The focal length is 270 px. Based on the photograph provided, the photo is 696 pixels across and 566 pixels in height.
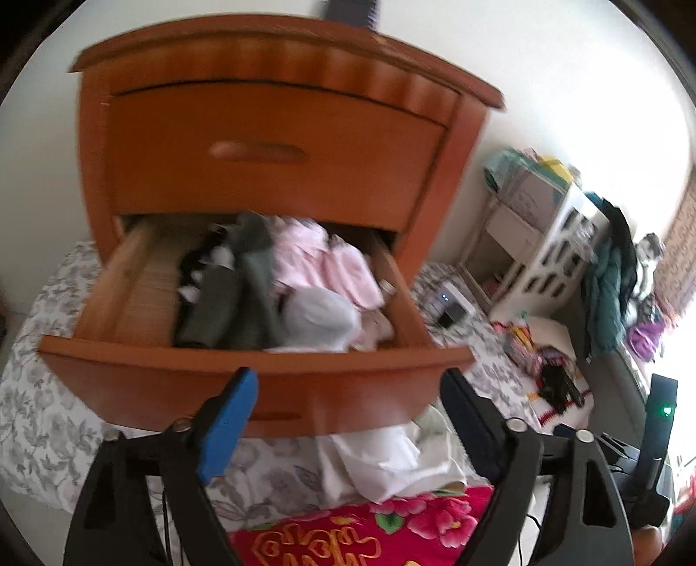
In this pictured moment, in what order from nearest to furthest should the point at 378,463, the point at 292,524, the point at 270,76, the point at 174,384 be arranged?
the point at 174,384 < the point at 270,76 < the point at 292,524 < the point at 378,463

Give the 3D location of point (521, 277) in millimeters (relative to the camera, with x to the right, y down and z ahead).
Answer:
(464, -57, 598)

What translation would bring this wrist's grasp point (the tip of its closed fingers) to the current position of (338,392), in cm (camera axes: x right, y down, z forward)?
(-0.6, 3.6, 6.2)

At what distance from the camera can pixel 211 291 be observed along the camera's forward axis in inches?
8.89

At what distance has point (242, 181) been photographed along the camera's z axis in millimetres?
248

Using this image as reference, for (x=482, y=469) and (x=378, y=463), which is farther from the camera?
(x=378, y=463)

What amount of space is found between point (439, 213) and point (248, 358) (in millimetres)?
285

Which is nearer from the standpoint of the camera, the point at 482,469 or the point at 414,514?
the point at 482,469

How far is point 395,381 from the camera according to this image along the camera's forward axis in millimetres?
198

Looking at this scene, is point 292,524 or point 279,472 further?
point 279,472

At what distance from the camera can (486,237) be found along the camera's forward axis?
2.658 feet

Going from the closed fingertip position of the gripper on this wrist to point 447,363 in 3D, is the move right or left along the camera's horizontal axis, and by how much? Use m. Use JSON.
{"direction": "right", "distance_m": 0.081}

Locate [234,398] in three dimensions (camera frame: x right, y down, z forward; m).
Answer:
(-0.040, 0.035, 0.085)

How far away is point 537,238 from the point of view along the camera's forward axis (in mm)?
576

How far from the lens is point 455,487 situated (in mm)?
280

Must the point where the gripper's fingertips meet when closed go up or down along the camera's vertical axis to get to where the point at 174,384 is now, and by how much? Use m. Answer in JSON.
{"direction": "down", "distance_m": 0.023}

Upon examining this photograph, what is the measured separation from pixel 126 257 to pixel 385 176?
330mm

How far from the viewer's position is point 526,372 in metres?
0.603

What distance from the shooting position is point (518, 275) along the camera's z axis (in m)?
0.666

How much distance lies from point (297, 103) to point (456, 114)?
0.172 metres

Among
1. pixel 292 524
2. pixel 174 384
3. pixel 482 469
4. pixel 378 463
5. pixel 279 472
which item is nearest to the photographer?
pixel 482 469

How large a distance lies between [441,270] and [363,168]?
63.7 centimetres

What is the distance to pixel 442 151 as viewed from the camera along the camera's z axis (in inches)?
10.17

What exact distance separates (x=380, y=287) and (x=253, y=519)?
14.43 inches

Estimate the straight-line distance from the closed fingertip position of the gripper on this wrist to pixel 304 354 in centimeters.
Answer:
5.0

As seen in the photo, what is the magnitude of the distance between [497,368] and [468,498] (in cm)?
39.5

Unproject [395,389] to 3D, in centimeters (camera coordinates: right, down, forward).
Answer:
(4.1, 7.5, 21.1)
